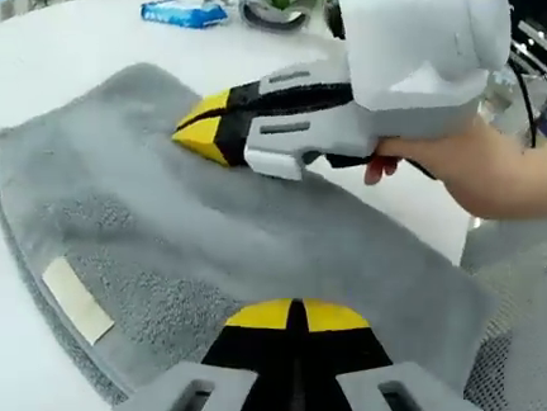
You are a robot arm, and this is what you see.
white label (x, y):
(75,300)
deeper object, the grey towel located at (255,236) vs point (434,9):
The grey towel located at (255,236).
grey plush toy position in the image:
No grey plush toy in view.
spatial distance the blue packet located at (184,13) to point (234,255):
49.0 centimetres.
